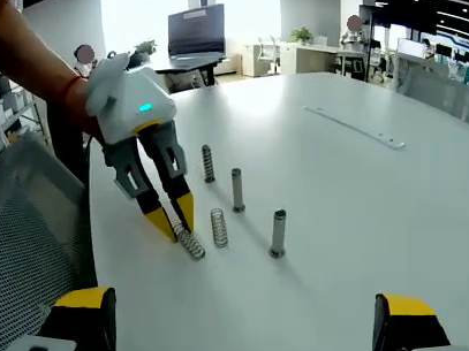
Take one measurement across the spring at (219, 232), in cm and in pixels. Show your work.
True span ≈ 4.7 cm
Edge pixels: (215, 208), (222, 247)
Apparent span = sqrt((222 - 215)^2 + (247 - 208)^2) = 40 px
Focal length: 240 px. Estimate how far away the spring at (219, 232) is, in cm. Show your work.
Depth = focal length * true span / apparent span = 240 * 4.7 / 40 = 28.2 cm
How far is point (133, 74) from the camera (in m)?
0.185
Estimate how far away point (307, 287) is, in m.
0.216
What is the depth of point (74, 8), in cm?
256.9
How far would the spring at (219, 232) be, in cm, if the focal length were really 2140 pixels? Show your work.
Depth = focal length * true span / apparent span = 2140 * 4.7 / 40 = 251.4 cm
